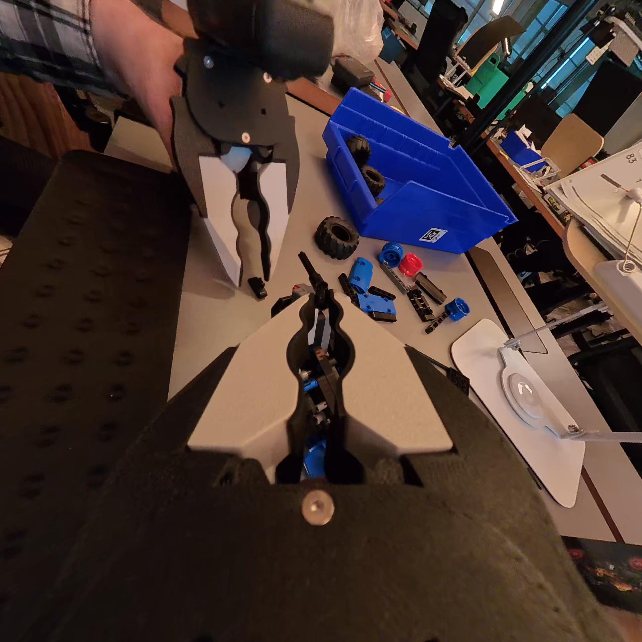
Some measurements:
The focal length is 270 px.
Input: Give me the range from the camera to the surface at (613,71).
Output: Around 132.2 cm.
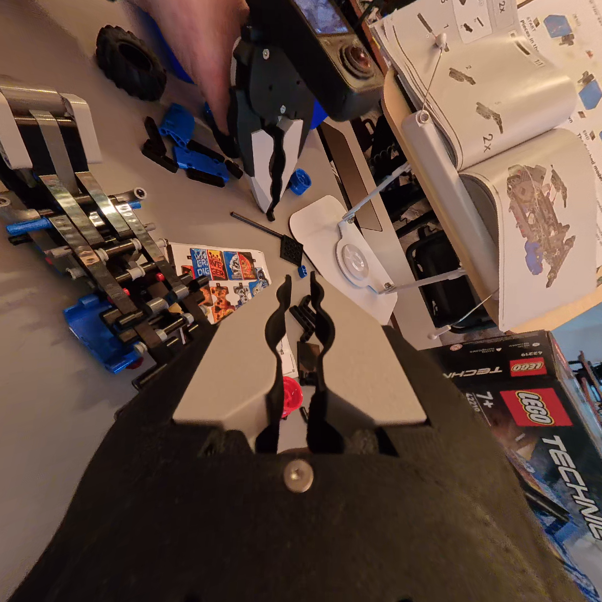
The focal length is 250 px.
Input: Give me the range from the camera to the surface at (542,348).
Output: Around 19.1 cm.
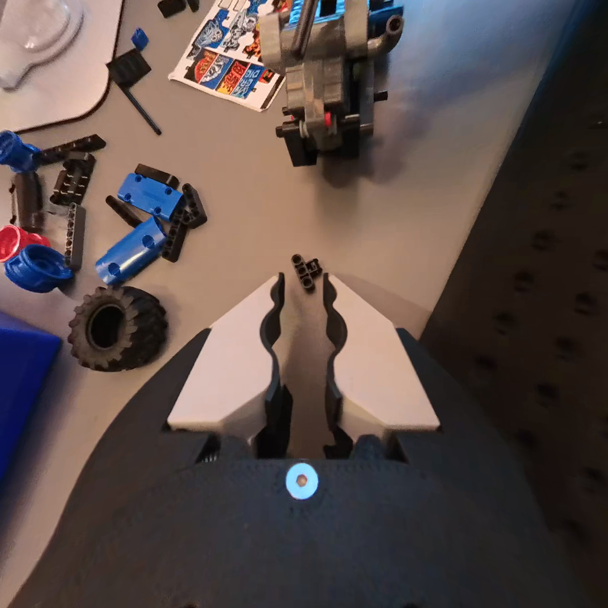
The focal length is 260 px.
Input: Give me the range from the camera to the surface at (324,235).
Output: Around 16.3 cm.
